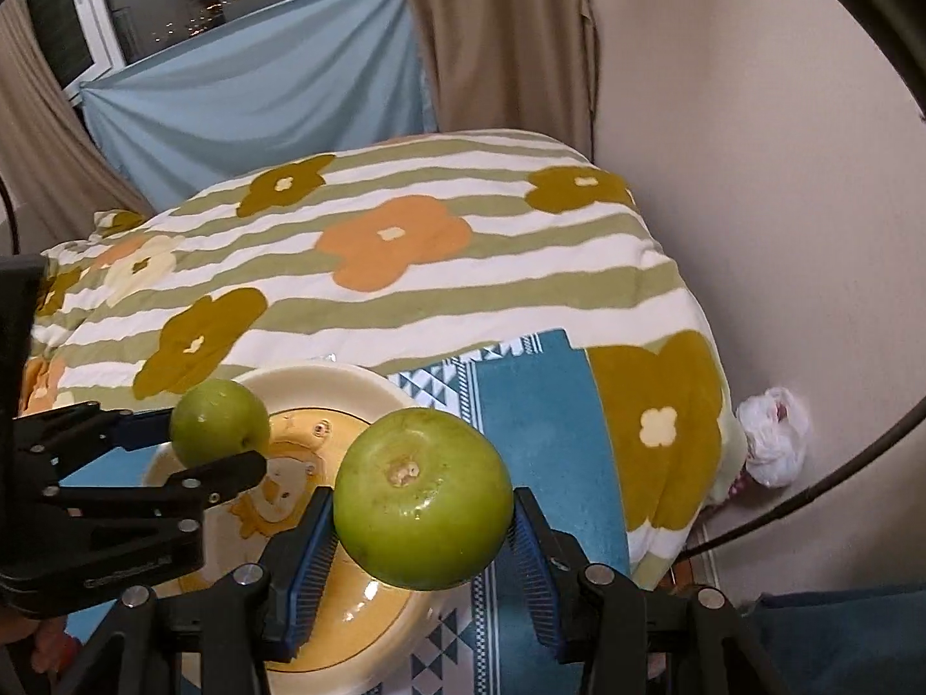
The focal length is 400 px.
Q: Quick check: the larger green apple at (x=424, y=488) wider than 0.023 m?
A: Yes.
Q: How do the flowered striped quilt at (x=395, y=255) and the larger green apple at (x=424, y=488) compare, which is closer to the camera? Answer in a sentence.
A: Of the flowered striped quilt at (x=395, y=255) and the larger green apple at (x=424, y=488), the lower depth value goes to the larger green apple.
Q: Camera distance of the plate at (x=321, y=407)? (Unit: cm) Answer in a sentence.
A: The camera sees the plate at (x=321, y=407) at a depth of 24.9 cm.
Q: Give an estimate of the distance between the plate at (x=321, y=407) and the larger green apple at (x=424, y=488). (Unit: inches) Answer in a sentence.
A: The Euclidean distance from the plate at (x=321, y=407) to the larger green apple at (x=424, y=488) measures 6.7 in.
